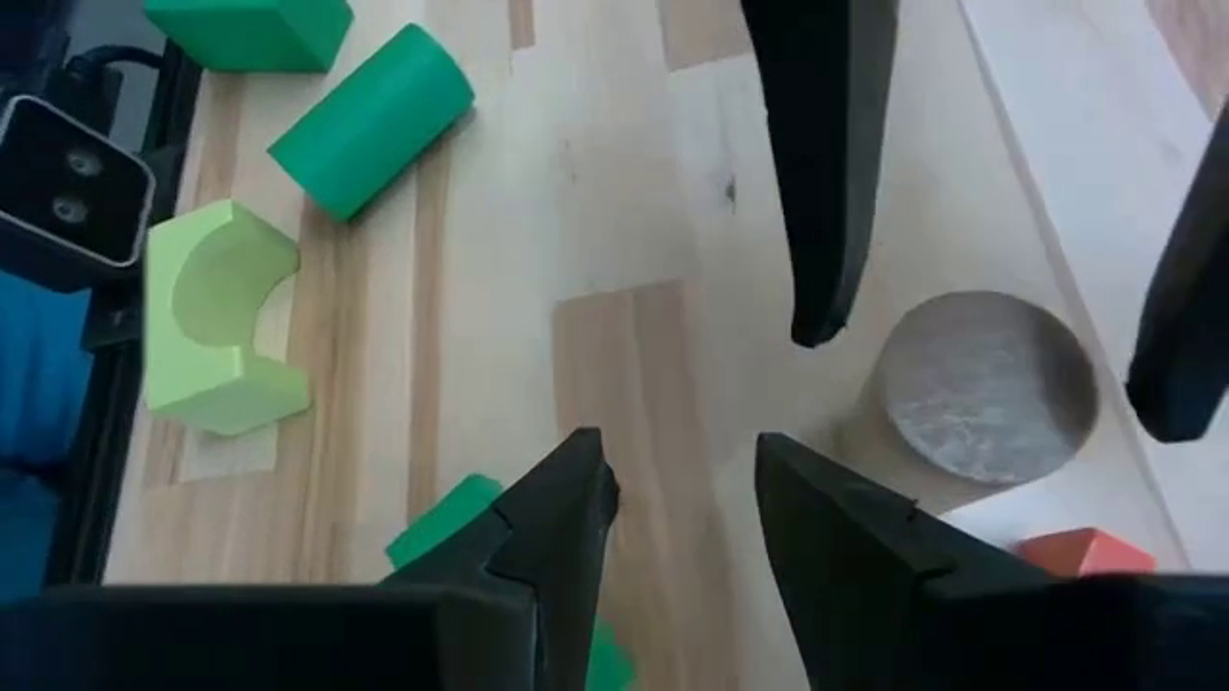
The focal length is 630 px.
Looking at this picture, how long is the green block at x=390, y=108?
5.9 cm end to end.
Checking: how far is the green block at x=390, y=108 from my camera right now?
Looks like 18.9 cm.
